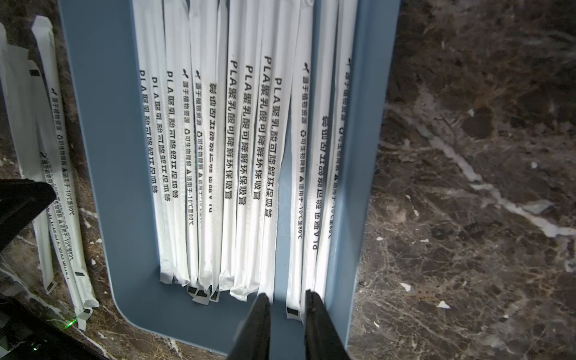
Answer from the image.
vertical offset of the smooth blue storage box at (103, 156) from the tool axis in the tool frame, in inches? 1.6 in up
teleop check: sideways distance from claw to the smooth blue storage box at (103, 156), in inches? 5.1 in left
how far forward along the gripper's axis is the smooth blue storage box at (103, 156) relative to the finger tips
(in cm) 7.1 cm
